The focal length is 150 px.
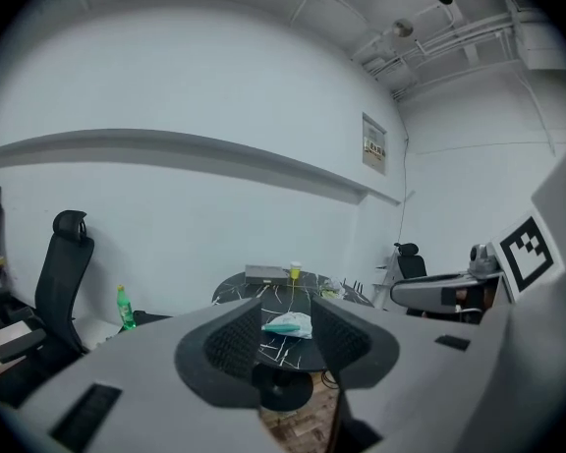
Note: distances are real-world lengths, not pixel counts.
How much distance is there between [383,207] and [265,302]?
5.035 feet

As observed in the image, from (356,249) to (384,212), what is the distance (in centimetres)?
55.7

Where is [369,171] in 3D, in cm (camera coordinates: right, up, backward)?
(80.1, 50.8, -120.7)

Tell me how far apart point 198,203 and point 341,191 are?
116.2cm

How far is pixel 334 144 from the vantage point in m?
1.013

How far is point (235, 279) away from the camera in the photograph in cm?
79.5

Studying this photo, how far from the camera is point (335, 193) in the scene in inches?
49.56

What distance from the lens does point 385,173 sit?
4.495ft

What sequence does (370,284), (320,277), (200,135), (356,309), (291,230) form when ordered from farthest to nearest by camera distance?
(370,284)
(291,230)
(320,277)
(200,135)
(356,309)

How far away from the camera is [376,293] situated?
1.589 m

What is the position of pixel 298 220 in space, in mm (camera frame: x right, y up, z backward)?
(116, 45, -1122)

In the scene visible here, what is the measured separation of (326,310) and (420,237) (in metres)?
1.993

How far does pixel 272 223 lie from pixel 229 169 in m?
0.462

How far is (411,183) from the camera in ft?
4.766

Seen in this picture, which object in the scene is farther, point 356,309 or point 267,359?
point 267,359

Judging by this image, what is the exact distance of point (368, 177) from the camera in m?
1.206

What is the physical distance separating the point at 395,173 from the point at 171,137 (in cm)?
207.9

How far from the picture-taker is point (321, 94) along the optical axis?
0.931 m

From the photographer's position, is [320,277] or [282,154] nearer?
[282,154]

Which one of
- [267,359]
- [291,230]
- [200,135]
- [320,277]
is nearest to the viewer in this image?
[267,359]

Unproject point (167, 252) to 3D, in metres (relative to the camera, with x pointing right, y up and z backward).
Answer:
(-0.701, -0.156, -0.764)

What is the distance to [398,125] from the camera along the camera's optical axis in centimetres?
143.9

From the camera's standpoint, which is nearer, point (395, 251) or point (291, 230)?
point (291, 230)
